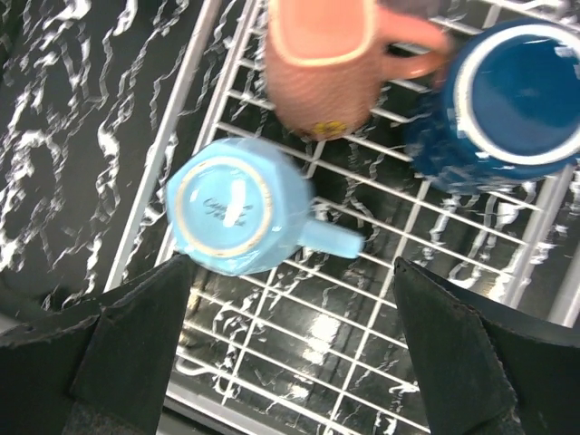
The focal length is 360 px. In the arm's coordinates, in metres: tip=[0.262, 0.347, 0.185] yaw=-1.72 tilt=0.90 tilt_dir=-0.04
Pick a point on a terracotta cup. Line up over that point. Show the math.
Terracotta cup: pixel (329, 65)
Going straight down, the gripper lands at: (318, 246)
Gap right in the picture ≈ 0.017 m
Gap up in the picture ≈ 0.094 m
Picture right, in the arm's axes = (cos(yaw), sin(yaw)) = (cos(-1.72), sin(-1.72)) = (-0.149, -0.989)
Picture up, in the arm's axes = (-sin(yaw), cos(yaw)) = (0.989, -0.149)
Move = gap right × picture right + gap up × picture up = 0.017 × (-0.149, -0.989) + 0.094 × (0.989, -0.149) = (0.090, -0.031) m
Goal = tip + move = (0.262, 0.347) + (0.090, -0.031) = (0.352, 0.316) m
Length of the move = √(0.090² + (-0.031)²) = 0.095 m
Lined up to begin with (within 0.02 m)? 0.095 ≥ 0.02, so no
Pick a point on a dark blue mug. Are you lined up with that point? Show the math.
Dark blue mug: pixel (496, 126)
Going straight down, the gripper lands at: (318, 246)
Gap right in the picture ≈ 0.100 m
Gap up in the picture ≈ 0.067 m
Picture right, in the arm's axes = (cos(yaw), sin(yaw)) = (cos(-1.72), sin(-1.72)) = (-0.149, -0.989)
Picture up, in the arm's axes = (-sin(yaw), cos(yaw)) = (0.989, -0.149)
Move = gap right × picture right + gap up × picture up = 0.100 × (-0.149, -0.989) + 0.067 × (0.989, -0.149) = (0.051, -0.109) m
Goal = tip + move = (0.262, 0.347) + (0.051, -0.109) = (0.313, 0.238) m
Length of the move = √(0.051² + (-0.109)²) = 0.120 m
Lined up (within 0.02 m)? 0.120 ≥ 0.02, so no
